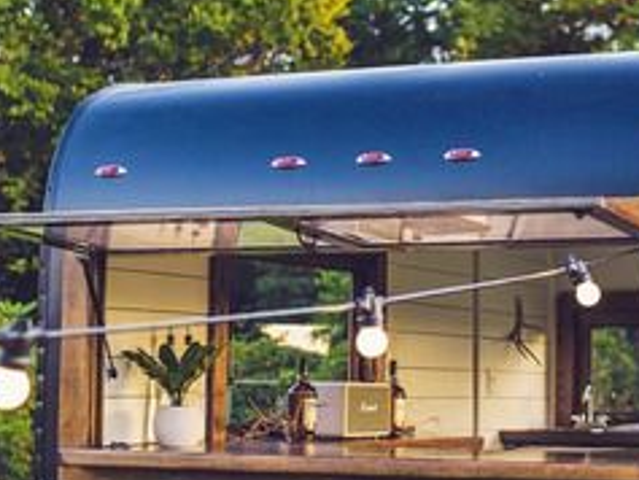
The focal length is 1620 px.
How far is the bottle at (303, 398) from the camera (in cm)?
536.3
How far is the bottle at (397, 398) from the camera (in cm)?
589.1
